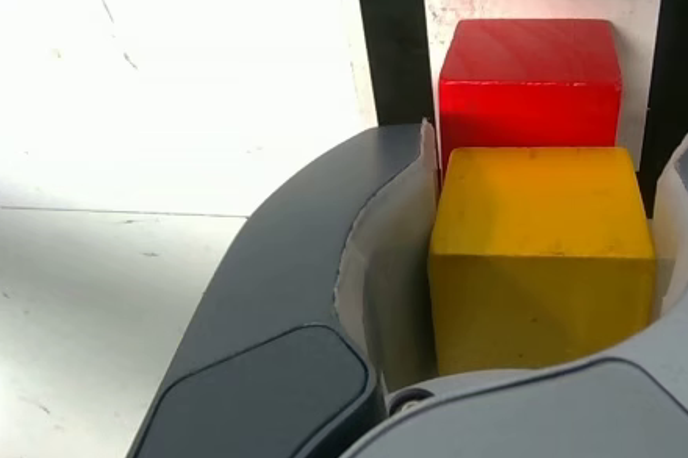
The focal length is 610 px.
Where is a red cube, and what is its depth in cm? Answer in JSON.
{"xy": [530, 97], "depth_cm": 13.4}
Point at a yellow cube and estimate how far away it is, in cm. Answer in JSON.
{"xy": [541, 258], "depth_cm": 10.7}
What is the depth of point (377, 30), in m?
0.172
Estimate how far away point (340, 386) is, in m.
0.068
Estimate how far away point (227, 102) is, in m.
0.193
